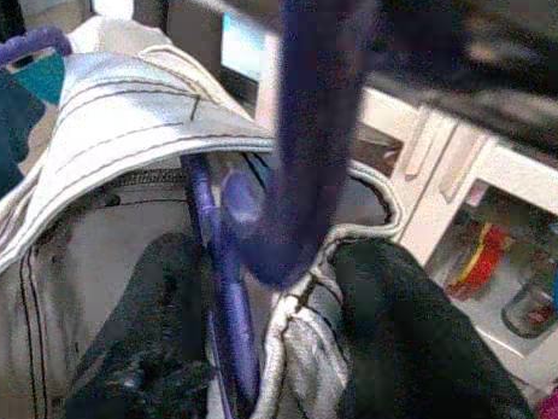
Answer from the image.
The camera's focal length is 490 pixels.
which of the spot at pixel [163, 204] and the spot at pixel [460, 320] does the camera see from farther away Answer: It's the spot at pixel [163, 204].
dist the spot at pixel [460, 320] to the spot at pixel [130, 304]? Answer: 5.0 centimetres
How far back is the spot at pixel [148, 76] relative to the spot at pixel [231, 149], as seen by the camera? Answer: Depth difference is 3.8 centimetres.
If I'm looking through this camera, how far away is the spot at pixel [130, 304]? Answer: Somewhere near 7.2 centimetres.
